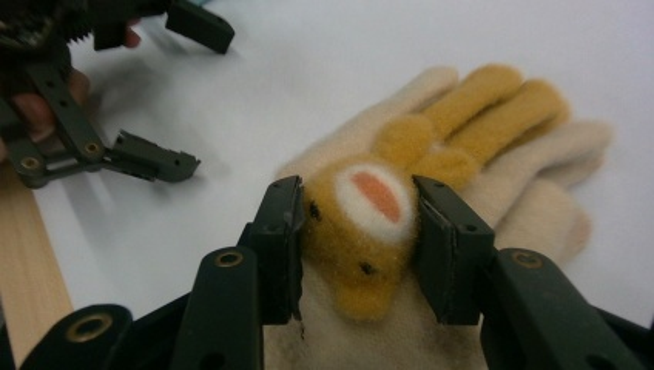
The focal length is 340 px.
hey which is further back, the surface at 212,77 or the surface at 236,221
The surface at 212,77
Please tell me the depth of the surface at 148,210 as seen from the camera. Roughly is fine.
7 in
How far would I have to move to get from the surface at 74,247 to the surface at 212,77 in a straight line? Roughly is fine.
5 in
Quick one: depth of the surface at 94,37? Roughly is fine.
8 in
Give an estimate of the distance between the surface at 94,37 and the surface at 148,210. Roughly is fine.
5 in
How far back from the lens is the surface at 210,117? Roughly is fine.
8 in
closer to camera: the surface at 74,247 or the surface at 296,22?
The surface at 74,247
